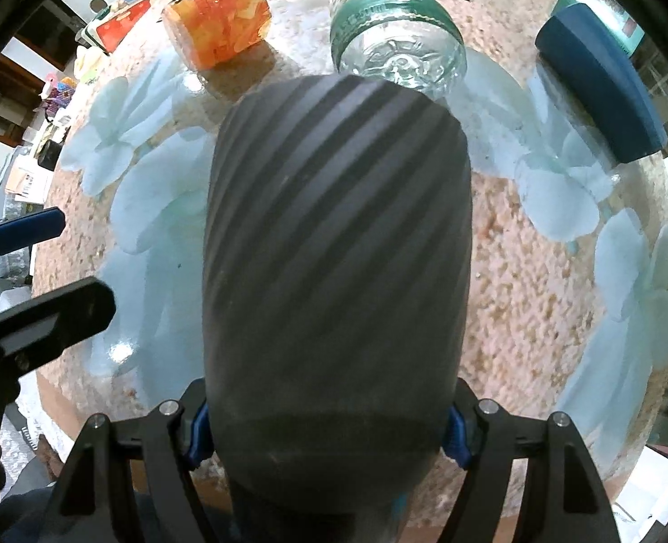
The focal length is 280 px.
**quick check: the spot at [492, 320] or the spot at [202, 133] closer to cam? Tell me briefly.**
the spot at [492, 320]

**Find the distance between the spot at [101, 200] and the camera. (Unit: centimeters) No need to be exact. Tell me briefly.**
15 centimetres or so.

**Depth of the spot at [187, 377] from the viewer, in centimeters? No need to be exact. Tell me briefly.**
Roughly 14 centimetres from the viewpoint.

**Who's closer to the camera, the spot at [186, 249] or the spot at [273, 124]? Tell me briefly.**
Pretty sure it's the spot at [273, 124].

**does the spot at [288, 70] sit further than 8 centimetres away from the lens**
Yes.

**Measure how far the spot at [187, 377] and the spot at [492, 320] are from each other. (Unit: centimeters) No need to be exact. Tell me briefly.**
About 17 centimetres, straight-line.

